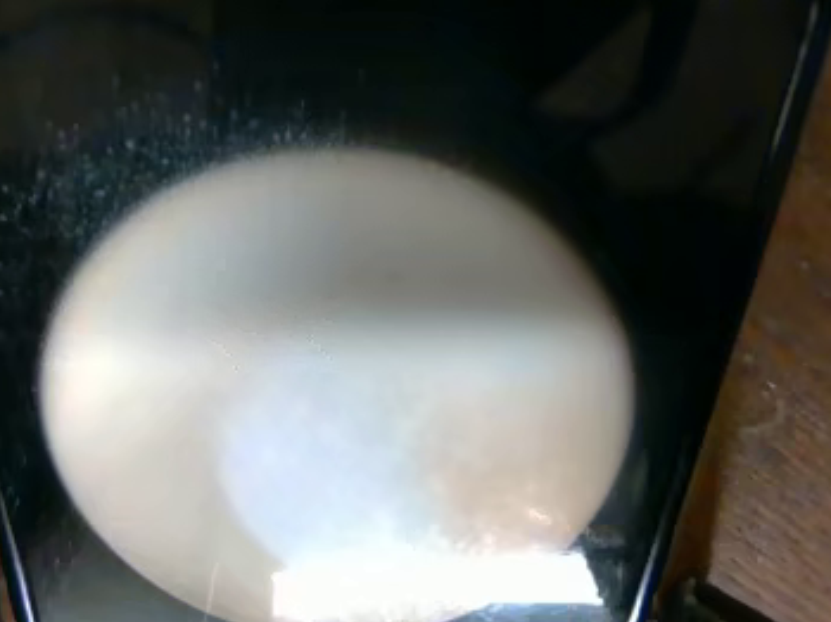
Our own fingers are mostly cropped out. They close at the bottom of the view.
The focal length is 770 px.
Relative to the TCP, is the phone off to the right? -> yes
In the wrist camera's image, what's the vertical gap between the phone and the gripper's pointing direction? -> 66 millimeters up
